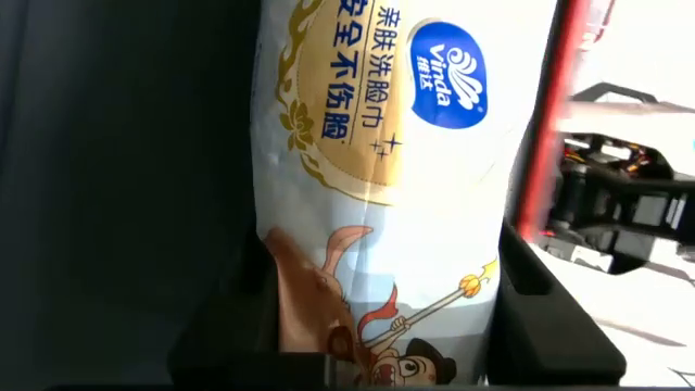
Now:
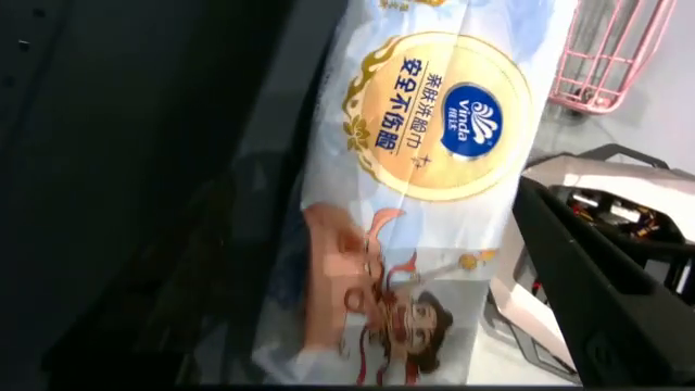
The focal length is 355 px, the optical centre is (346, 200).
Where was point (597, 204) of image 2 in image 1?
[588, 146]
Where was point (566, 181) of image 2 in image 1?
[557, 127]
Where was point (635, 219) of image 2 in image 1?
[626, 157]
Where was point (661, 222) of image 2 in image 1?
[651, 156]
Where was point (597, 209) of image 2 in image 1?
[588, 150]
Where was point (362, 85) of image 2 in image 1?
moved
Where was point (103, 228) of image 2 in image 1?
[123, 299]
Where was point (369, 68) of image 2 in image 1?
moved
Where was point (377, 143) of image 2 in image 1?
moved
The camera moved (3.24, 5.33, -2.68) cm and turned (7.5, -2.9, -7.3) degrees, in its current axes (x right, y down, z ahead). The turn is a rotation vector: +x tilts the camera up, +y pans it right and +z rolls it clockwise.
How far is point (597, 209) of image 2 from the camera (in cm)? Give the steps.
In image 1: (588, 150)
Lens distortion: small
Corrected for the turn = (588, 150) rotated by (-7.5, 2.9, 7.3) degrees = (616, 229)
Disparity in y = 229 - 209 = 20 px
Pixels from centre = 229 - 200 = 29 px
Depth = (focal length * move down - pixels from centre * move ahead) / disparity = (355 * 5.33 - 29 * (-2.68)) / 20 = (1892.15 - (-77.72)) / 20 = 1969.87 / 20 = 98.5 cm
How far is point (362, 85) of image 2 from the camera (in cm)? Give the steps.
In image 1: it moved, so can't triangulate
Estimated depth ~ 12.8 cm
